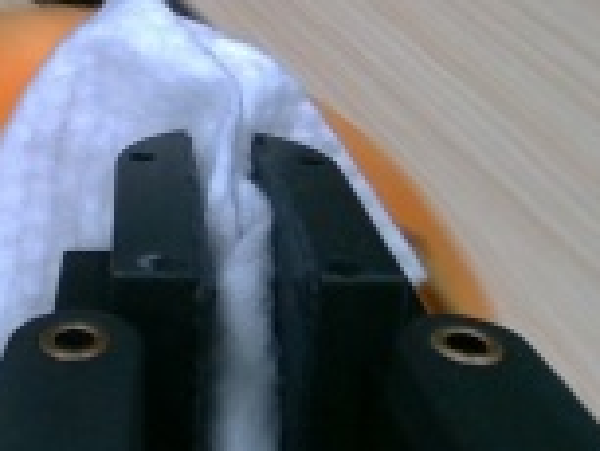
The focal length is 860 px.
Operator: Would you say the spot at <41, 350> lies more than 200 millimeters from where the camera is? Write 1 for yes and 0 for no.
Robot: 0
Operator: Please estimate how far the spot at <100, 339> lies from the spot at <41, 350>. In millimetres, please. Reply in plain English.
Robot: I'd say 5 millimeters.
Operator: In this image, which is closer: the spot at <100, 339> or the spot at <394, 37>? Reply in plain English.
Robot: The spot at <100, 339>, it seems.
Operator: I want to know how far the spot at <323, 429> is from the camera. In millimetres, please. Reply in plain English.
Robot: Estimated at 79 millimeters.
Operator: The spot at <323, 292> is less than 30 millimeters from camera, true? Write 1 for yes and 0 for no.
Robot: 0
Operator: How far into the scene is the spot at <433, 374>, counting from the camera? In millimetres, please. Reply in plain English.
Robot: The depth is 69 millimeters.
